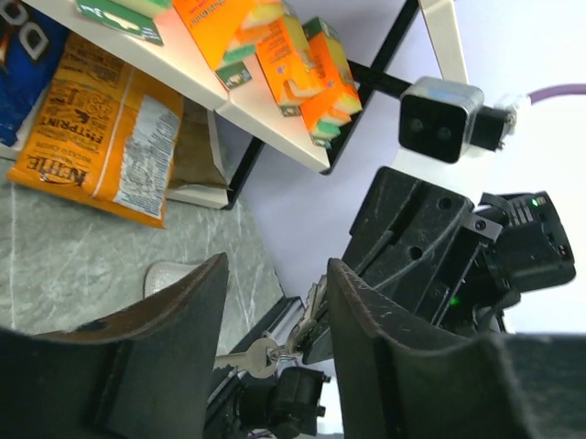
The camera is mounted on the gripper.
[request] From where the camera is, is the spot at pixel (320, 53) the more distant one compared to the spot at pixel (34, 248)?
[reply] yes
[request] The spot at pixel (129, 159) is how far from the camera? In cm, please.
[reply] 42.7 cm
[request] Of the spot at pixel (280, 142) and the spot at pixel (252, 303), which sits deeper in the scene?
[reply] the spot at pixel (252, 303)
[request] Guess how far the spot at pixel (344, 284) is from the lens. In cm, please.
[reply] 11.0 cm
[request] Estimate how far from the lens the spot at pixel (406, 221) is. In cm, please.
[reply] 20.3 cm
